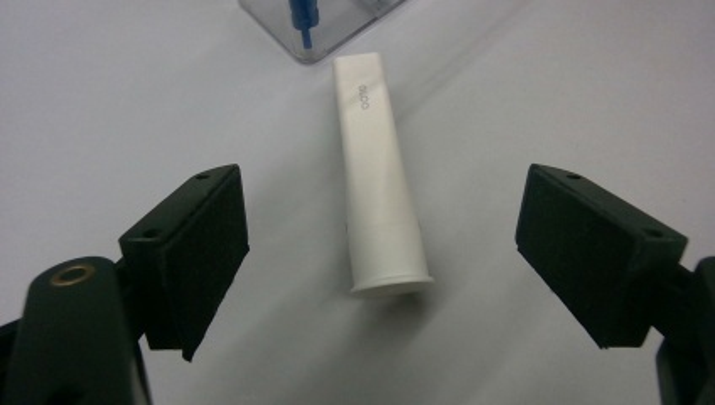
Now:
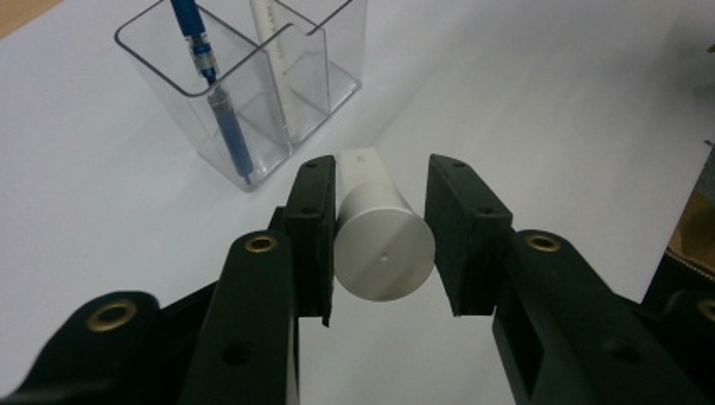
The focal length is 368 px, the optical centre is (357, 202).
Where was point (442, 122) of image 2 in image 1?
[621, 2]
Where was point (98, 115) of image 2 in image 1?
out of view
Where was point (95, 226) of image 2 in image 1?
[84, 83]
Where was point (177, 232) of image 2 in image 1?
[194, 106]
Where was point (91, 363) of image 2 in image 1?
on the gripper
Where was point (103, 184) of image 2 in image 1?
[106, 30]
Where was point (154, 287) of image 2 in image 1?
[147, 177]
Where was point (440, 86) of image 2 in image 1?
out of view
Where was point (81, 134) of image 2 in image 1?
out of view
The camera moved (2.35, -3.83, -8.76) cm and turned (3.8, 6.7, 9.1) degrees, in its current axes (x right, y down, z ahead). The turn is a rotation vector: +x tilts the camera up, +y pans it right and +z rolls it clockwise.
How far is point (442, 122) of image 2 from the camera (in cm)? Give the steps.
In image 1: (621, 2)
Lens distortion: small
With the camera's turn undone = (621, 2) rotated by (-3.8, -6.7, -9.1) degrees = (525, 13)
Disparity in y = 13 - 122 = -109 px
Pixels from centre = 13 - 202 = -189 px
Depth = (focal length * move down - pixels from centre * move ahead) / disparity = (368 * (-3.83) - (-189) * (-8.76)) / (-109) = (-1409.44 - 1655.64) / (-109) = -3065.08 / (-109) = 28.1 cm
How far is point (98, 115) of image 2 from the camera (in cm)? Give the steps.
In image 1: out of view, so can't triangulate
Estimated depth: about 27.7 cm
